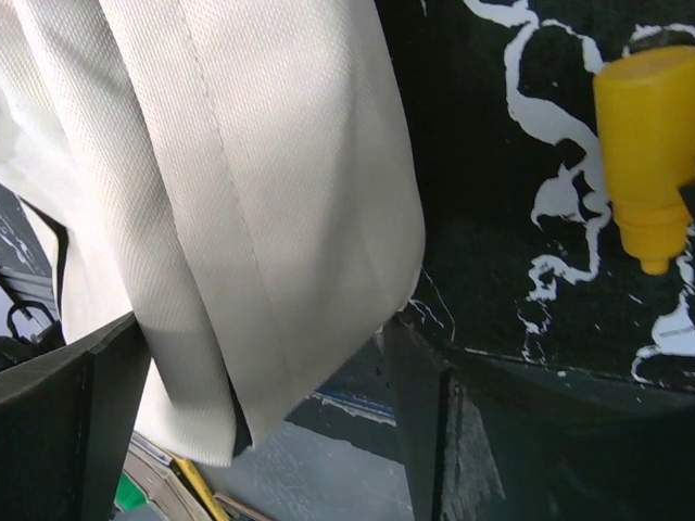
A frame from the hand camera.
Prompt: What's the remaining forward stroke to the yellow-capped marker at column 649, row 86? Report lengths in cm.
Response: Estimated 1.4 cm.

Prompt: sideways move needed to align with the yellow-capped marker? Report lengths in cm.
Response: 8.9 cm to the right, more or less.

